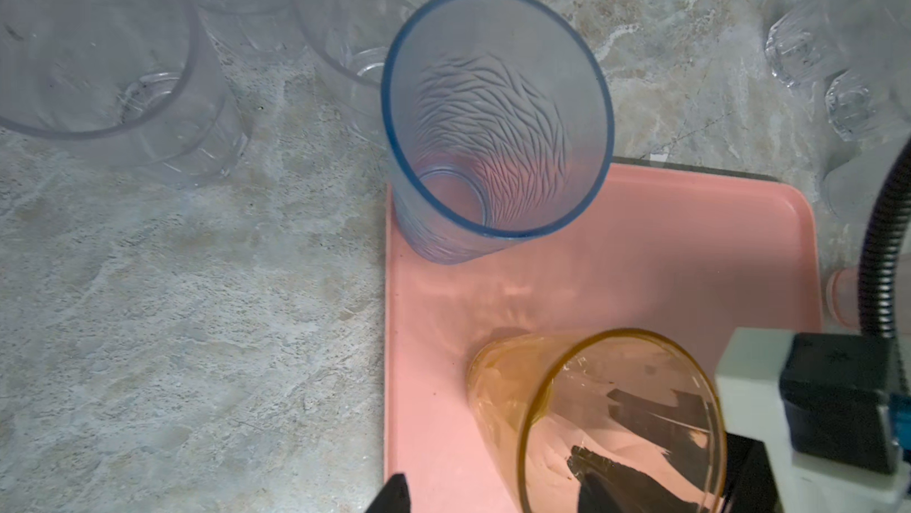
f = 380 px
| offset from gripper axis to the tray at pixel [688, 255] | Right: 6.4 inches, then down: 1.6 inches. |
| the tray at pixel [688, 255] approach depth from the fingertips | 8.9 inches. |
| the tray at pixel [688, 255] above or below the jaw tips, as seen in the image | Above. |
